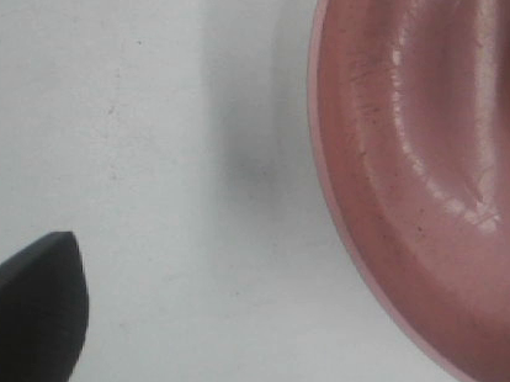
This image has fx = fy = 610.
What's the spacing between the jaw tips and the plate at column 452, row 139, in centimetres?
approx. 9.7 centimetres
